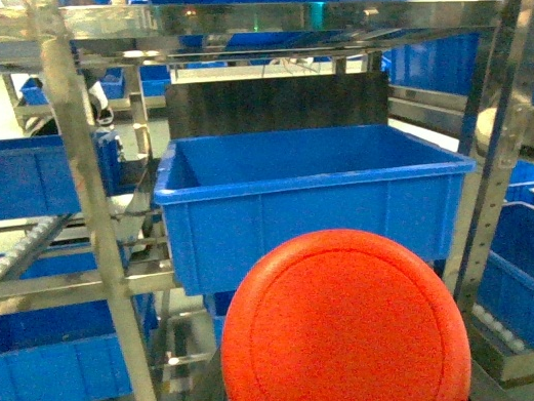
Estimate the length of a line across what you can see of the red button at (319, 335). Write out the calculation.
Real size ≈ 4.0 cm
Endpoints: (222, 335), (466, 335)
Size in the image = 466 − 222 = 244 px
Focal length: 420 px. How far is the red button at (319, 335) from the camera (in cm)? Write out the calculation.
Distance from the camera = focal length × real size ÷ size in the image = 420 × 4.0 ÷ 244 = 6.9 cm
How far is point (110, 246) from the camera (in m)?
0.64
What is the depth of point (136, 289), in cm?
68.5
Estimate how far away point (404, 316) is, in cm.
6.6
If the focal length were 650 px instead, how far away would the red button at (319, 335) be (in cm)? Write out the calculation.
Distance from the camera = focal length × real size ÷ size in the image = 650 × 4.0 ÷ 244 = 10.7 cm
